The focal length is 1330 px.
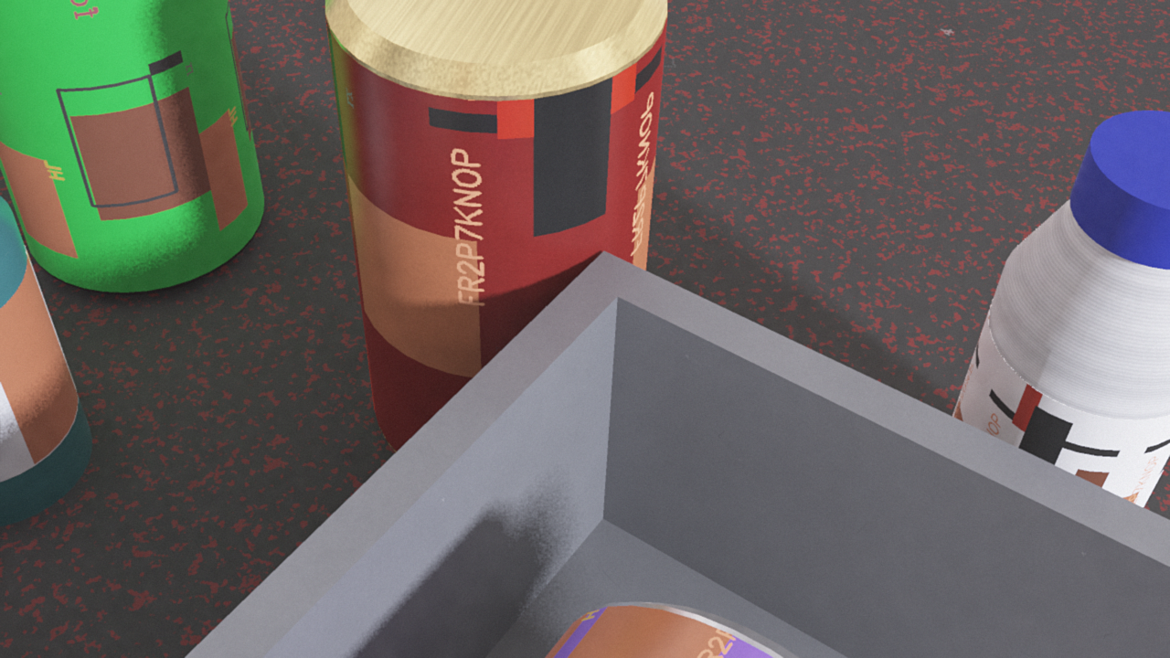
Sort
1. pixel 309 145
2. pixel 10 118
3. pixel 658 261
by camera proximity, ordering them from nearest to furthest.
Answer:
pixel 10 118, pixel 658 261, pixel 309 145

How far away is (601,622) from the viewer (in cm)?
21.9

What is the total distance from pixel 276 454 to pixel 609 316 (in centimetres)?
10.9

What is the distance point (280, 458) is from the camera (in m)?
0.326

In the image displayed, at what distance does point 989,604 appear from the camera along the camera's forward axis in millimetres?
250

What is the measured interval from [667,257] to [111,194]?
15.1 centimetres

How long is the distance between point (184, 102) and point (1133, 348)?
225 mm

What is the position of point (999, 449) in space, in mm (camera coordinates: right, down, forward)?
(73, 21, 236)

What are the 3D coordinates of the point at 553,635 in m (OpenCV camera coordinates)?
(-0.007, 0.067, 0.289)

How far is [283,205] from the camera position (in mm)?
393

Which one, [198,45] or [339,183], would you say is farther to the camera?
[339,183]

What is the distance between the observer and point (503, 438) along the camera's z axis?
24.3 cm

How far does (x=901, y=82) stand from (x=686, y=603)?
0.226m

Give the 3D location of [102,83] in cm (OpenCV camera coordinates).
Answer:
(-11.3, -5.8, 31.2)

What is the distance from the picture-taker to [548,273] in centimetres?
26.7

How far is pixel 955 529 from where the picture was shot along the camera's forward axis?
0.799 ft

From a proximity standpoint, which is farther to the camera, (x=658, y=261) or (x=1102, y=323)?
(x=658, y=261)

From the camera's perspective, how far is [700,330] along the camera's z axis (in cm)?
25.4

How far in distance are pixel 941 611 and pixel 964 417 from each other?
4.6 cm

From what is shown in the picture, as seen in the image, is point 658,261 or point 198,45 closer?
point 198,45

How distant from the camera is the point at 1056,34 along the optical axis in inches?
18.56

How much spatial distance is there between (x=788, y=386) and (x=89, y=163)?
186 mm

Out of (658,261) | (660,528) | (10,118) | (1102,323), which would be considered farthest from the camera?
(658,261)
